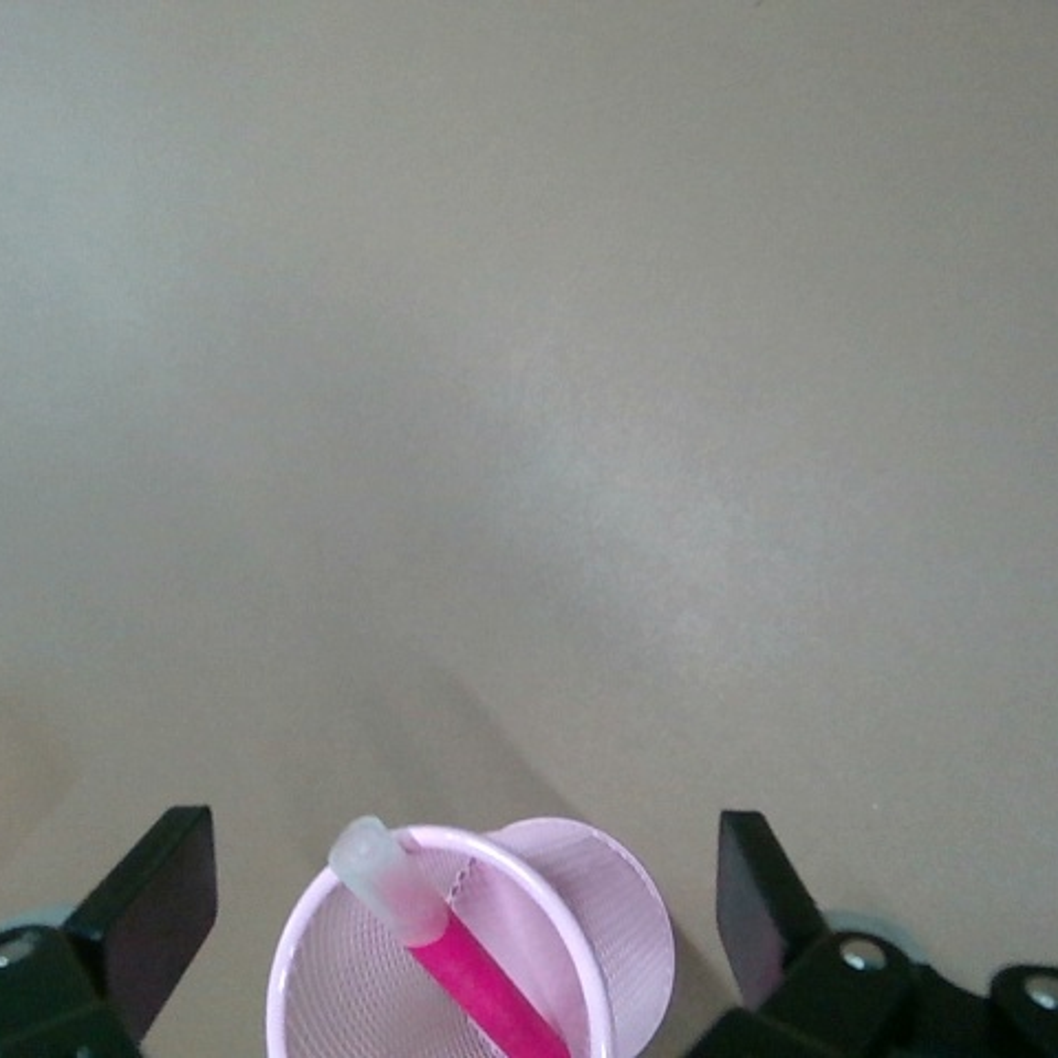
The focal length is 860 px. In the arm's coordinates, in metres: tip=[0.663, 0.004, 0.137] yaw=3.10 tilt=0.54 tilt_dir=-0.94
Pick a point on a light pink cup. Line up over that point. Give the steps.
Light pink cup: pixel (554, 898)
Spot straight below the gripper: (631, 842)
Error right in the picture ≈ 0.003 m
Error up in the picture ≈ -0.010 m
Picture right, in the arm's axes = (cos(yaw), sin(yaw)) = (cos(3.10), sin(3.10)) = (-0.999, 0.042)
Picture up, in the arm's axes = (-sin(yaw), cos(yaw)) = (-0.042, -0.999)
Move = error right × picture right + error up × picture up = 0.003 × (-0.999, 0.042) + (-0.010) × (-0.042, -0.999) = (-0.003, 0.010) m
Goal = tip + move = (0.663, 0.004) + (-0.003, 0.010) = (0.660, 0.014) m
Length of the move = √((-0.003)² + 0.010²) = 0.010 m
Lined up to begin with (within 0.02 m)? 0.010 < 0.02, so yes
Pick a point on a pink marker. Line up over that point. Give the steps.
Pink marker: pixel (369, 858)
Spot straight below the gripper: (631, 842)
Error right in the picture ≈ -0.034 m
Error up in the picture ≈ 0.000 m
Picture right, in the arm's axes = (cos(yaw), sin(yaw)) = (cos(3.10), sin(3.10)) = (-0.999, 0.042)
Picture up, in the arm's axes = (-sin(yaw), cos(yaw)) = (-0.042, -0.999)
Move = error right × picture right + error up × picture up = -0.034 × (-0.999, 0.042) + 0.000 × (-0.042, -0.999) = (0.034, -0.001) m
Goal = tip + move = (0.663, 0.004) + (0.034, -0.001) = (0.697, 0.003) m
Length of the move = √(0.034² + (-0.001)²) = 0.034 m
Lined up to begin with (within 0.02 m)? 0.034 ≥ 0.02, so no
